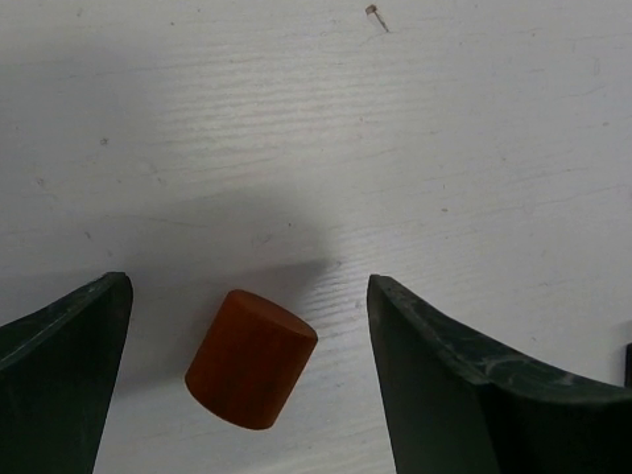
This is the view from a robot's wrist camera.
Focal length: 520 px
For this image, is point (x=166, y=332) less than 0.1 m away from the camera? no
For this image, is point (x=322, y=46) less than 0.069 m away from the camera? no
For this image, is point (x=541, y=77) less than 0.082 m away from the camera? no
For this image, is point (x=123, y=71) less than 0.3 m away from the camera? yes
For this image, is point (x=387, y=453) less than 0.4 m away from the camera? yes
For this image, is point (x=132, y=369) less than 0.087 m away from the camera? no
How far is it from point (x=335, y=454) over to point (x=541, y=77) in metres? 0.149 m
